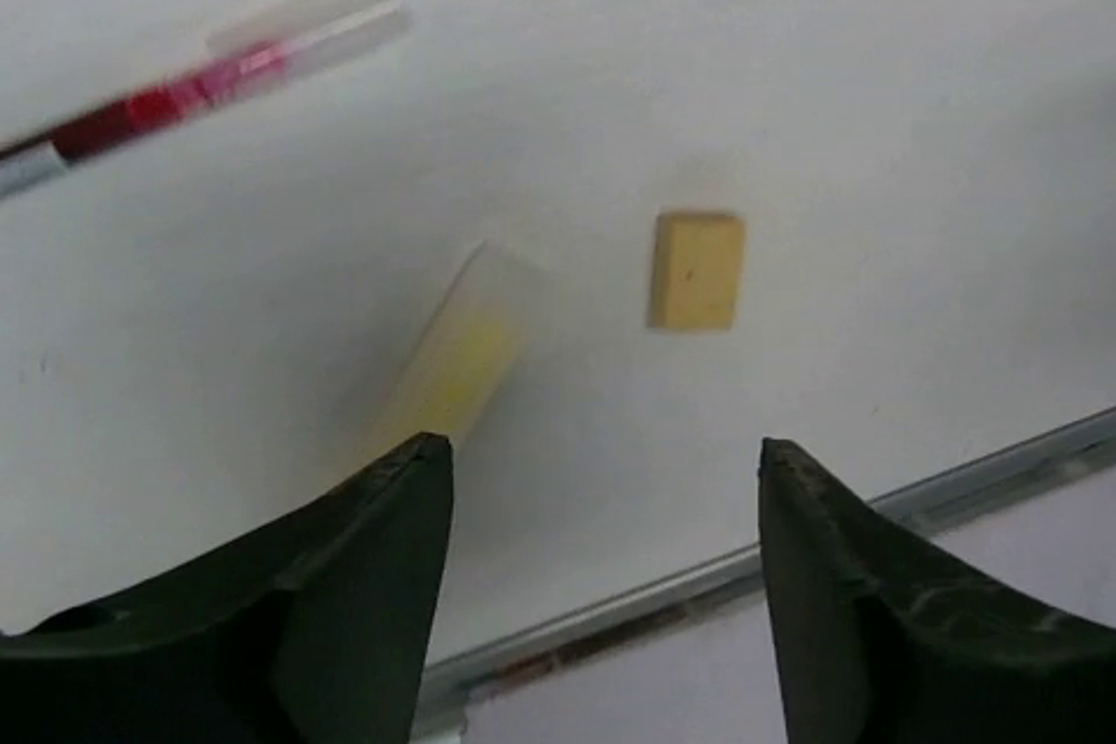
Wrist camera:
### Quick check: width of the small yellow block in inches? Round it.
1in

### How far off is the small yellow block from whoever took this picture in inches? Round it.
10in

